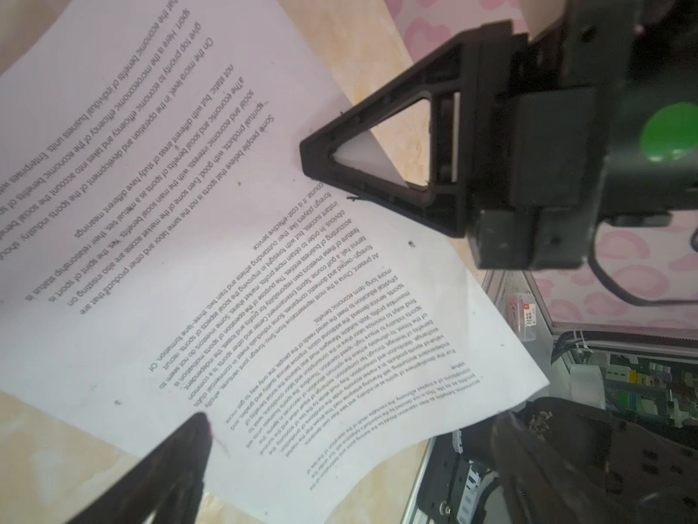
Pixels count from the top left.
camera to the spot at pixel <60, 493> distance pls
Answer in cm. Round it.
Approximately 14 cm

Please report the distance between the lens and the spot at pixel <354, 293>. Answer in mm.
Approximately 179 mm

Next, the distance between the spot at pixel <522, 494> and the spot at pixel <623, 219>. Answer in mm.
Approximately 91 mm

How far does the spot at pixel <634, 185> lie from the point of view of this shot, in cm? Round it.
Approximately 9 cm

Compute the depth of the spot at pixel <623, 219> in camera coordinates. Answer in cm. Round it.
Approximately 10 cm

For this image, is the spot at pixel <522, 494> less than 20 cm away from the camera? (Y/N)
Y

